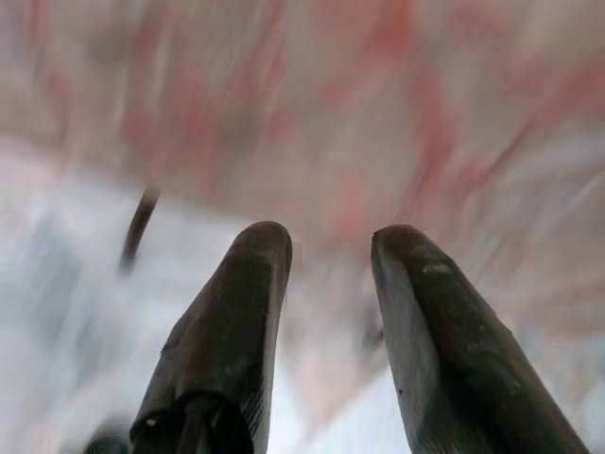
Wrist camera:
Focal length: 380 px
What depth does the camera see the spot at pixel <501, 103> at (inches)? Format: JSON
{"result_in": 8.1}

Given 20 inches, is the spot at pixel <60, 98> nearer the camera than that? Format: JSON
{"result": true}

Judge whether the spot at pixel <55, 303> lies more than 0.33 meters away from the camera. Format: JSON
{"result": true}

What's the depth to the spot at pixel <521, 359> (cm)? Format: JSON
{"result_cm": 6.4}

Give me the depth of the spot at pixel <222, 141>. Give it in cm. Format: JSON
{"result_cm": 30.0}

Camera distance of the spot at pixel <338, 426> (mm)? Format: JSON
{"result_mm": 678}

